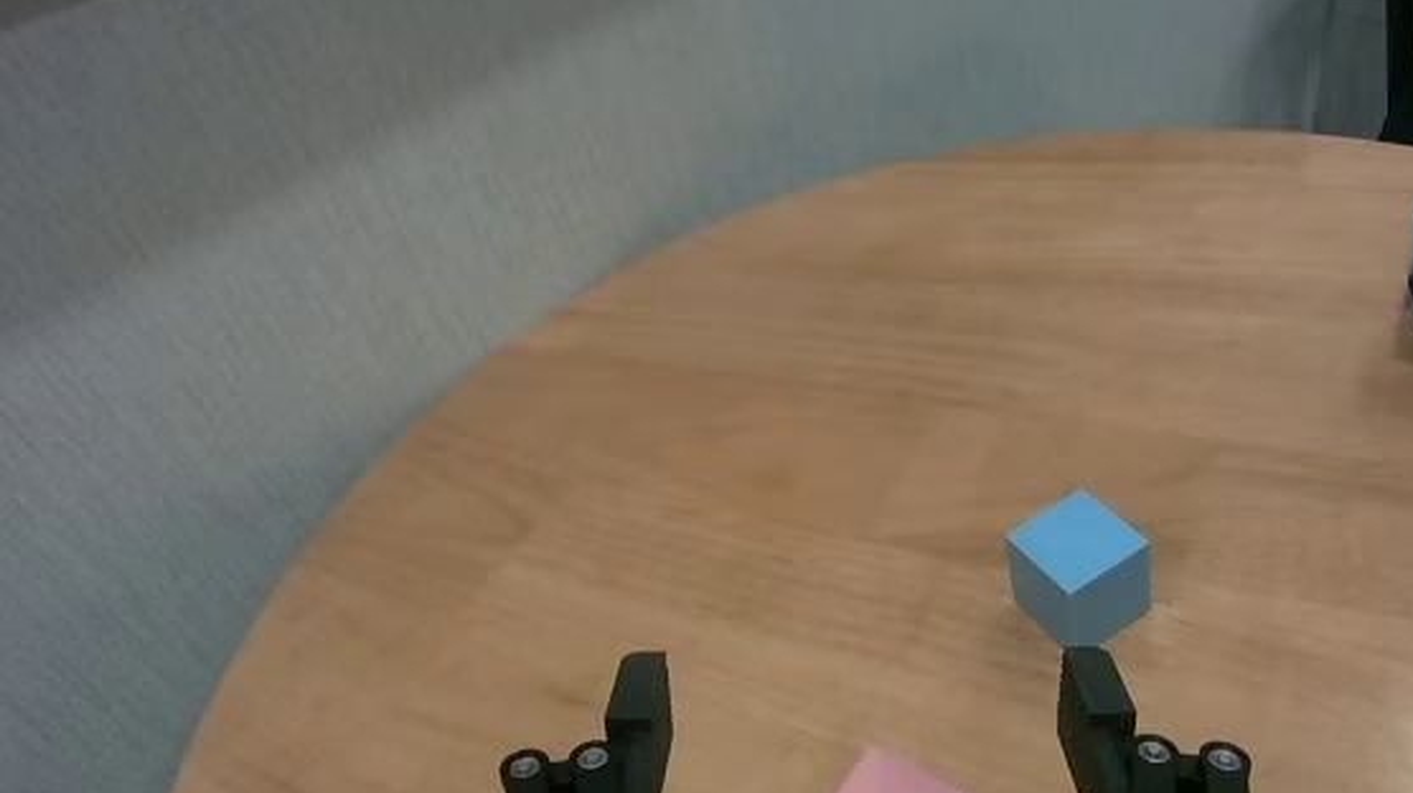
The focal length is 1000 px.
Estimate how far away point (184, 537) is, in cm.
42.9
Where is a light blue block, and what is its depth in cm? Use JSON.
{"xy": [1081, 568], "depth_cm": 28.4}
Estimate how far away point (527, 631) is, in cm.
35.8
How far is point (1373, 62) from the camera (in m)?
1.274
